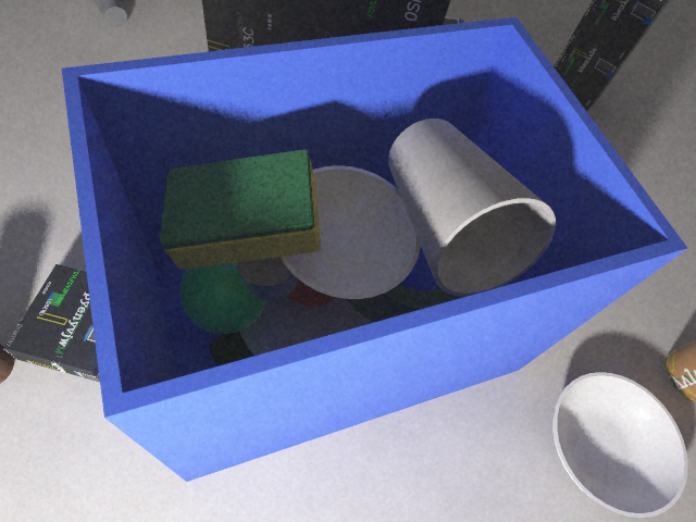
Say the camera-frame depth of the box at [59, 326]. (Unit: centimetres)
40.4 cm.
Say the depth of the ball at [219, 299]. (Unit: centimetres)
36.4 cm.
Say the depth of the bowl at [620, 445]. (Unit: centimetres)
44.0 cm.
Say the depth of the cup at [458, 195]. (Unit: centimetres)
27.7 cm.
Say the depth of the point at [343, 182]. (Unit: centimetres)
36.2 cm.
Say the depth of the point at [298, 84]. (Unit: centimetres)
33.9 cm.
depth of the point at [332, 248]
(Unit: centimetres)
35.1 cm.
